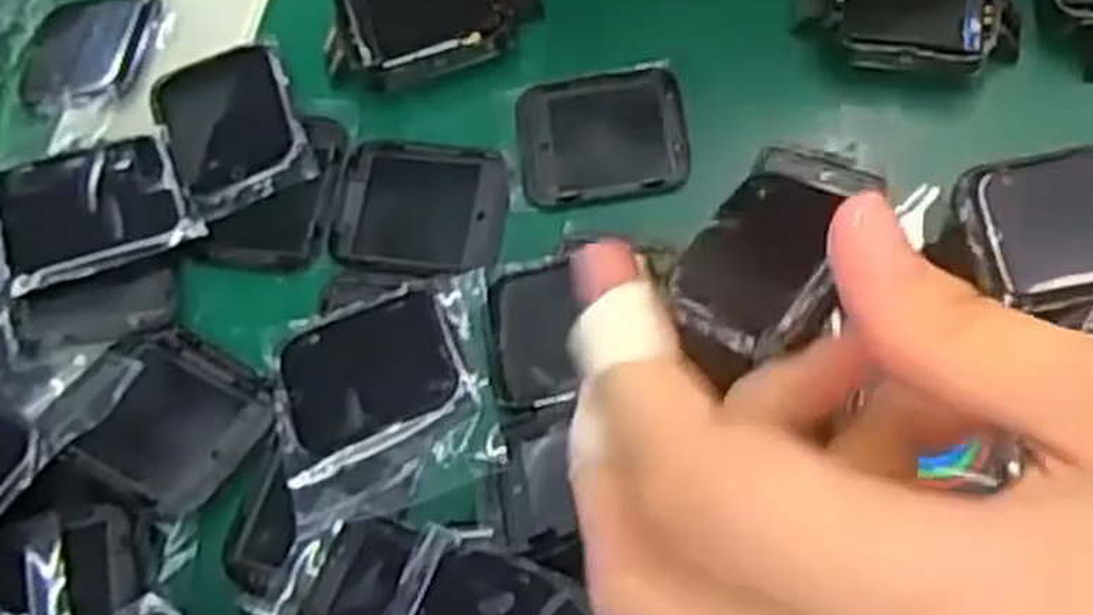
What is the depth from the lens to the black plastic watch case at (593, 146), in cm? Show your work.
Edge pixels: (516, 150), (688, 124)
Physical size parallel to the image plane ≈ 4.2 cm
Size in the image = √((688 - 516)² + (150 - 124)²) = 174 px
Focal length ≈ 1130 px
Depth = focal length × physical size / size in the image = 1130 × 4.2 / 174 = 27.3 cm
